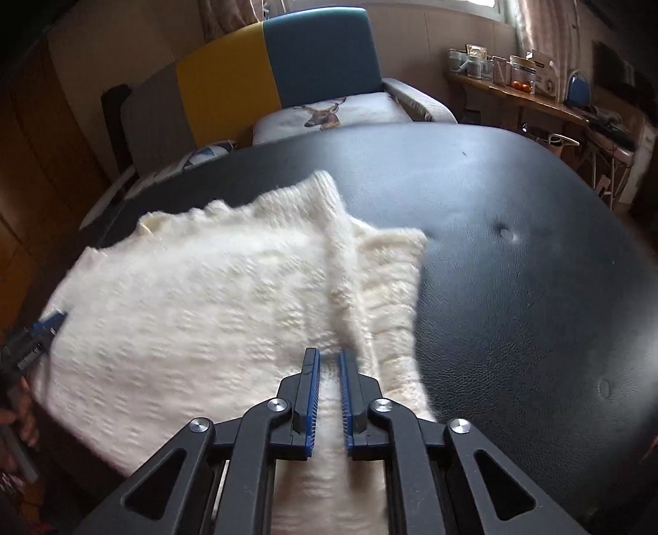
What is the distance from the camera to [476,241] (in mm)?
203

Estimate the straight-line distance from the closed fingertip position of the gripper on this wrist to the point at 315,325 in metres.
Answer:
0.021

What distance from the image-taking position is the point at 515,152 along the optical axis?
0.948 ft

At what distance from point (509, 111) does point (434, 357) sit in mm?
940

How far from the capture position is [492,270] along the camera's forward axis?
0.184 metres

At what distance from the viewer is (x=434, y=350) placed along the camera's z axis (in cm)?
16.0

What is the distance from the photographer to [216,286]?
0.548ft

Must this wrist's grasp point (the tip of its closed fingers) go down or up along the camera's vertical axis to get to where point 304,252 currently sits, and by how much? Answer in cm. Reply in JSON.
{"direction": "up", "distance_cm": 6.2}

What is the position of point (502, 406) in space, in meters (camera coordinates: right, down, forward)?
(0.113, 0.075, 0.124)

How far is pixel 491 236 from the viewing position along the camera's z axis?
0.204 meters

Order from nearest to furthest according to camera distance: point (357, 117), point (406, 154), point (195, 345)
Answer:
1. point (195, 345)
2. point (406, 154)
3. point (357, 117)

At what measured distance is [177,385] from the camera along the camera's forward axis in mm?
125

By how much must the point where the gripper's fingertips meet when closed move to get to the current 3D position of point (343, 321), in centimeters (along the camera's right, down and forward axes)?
(0.7, -2.0, 0.6)

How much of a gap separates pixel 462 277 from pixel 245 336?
0.168 meters

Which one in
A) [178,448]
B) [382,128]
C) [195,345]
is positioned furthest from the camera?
[382,128]

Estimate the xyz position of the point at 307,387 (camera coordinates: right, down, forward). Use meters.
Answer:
(-0.008, 0.036, 0.090)

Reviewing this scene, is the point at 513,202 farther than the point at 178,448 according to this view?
Yes

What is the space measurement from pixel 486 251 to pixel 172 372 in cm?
26.0

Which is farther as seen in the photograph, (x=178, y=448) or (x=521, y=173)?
(x=521, y=173)

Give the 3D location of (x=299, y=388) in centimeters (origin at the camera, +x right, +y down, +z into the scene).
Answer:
(-1.1, 3.6, 8.9)

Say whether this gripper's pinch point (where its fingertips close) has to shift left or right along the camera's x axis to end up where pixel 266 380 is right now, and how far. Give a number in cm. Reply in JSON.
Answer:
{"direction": "left", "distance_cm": 3.3}

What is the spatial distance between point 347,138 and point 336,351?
35.8 centimetres

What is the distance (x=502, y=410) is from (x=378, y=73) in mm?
1000

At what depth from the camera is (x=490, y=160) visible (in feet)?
0.917

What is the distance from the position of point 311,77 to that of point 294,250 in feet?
2.800

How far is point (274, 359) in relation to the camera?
0.133 metres
